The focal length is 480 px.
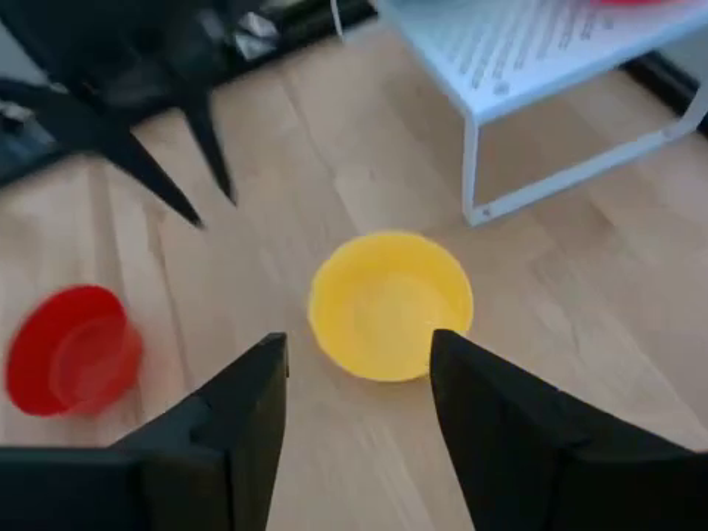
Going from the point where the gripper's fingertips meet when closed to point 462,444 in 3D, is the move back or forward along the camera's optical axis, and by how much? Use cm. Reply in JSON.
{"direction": "back", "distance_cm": 2.0}

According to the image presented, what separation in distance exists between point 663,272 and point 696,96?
0.518 ft

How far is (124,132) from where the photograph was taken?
0.703 ft

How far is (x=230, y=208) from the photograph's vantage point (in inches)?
19.07

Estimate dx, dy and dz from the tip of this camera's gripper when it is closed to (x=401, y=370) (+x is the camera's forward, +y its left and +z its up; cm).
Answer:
(25.4, -3.5, -6.0)

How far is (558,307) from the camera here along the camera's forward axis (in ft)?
1.250

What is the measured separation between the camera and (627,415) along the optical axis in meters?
0.337

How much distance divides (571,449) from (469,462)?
31 mm

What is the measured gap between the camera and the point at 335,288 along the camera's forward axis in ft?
1.266

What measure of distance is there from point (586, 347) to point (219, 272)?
315 millimetres

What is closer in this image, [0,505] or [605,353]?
[0,505]

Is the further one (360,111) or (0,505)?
(360,111)

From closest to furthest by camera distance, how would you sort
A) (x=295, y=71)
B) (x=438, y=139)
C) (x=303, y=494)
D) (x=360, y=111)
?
(x=303, y=494) < (x=438, y=139) < (x=360, y=111) < (x=295, y=71)

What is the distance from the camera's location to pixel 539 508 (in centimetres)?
6.6

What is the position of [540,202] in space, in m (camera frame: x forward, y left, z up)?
(0.429, -0.160, 0.054)

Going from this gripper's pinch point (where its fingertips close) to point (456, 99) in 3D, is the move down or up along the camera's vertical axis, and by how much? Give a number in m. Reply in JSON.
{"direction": "up", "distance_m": 0.130}

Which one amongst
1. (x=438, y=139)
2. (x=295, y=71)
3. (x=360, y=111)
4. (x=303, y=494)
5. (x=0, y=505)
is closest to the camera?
(x=0, y=505)

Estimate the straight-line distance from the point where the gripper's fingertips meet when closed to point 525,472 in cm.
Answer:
4.8

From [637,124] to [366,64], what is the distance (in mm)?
282

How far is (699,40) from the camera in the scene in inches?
18.10

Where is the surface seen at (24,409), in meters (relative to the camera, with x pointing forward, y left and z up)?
(0.360, 0.268, -0.117)

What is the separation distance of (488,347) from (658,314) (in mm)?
122

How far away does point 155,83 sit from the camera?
215 millimetres

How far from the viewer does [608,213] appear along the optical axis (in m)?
0.414

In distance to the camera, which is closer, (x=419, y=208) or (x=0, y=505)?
(x=0, y=505)

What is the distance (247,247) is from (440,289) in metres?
0.189

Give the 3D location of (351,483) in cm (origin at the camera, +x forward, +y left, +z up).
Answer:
(34.0, 0.2, -15.5)
